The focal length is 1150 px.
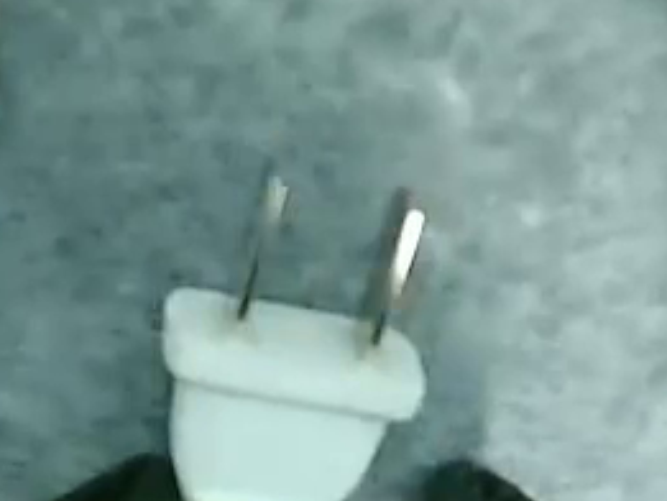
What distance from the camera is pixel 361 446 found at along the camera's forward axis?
11.9 centimetres

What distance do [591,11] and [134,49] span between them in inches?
1.68

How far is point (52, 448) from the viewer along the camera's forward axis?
0.126 metres

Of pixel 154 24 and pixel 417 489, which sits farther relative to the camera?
pixel 417 489

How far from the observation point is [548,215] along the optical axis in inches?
4.58

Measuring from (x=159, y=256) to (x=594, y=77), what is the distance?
4.6 cm

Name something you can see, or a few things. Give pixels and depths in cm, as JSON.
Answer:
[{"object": "white two-prong plug", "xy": [282, 384], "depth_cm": 11.5}]

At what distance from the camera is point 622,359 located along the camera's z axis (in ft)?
0.403

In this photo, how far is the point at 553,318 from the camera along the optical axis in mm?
121

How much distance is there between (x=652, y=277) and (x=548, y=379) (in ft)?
0.050

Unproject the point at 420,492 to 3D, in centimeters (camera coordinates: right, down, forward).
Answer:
(1.0, 2.7, 12.9)

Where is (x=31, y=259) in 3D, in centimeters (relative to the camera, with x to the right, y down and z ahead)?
(-3.1, 0.1, 11.7)

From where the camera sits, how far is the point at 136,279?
0.118 m

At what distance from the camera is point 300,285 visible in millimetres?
119

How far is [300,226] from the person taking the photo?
116 mm

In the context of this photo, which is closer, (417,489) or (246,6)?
(246,6)
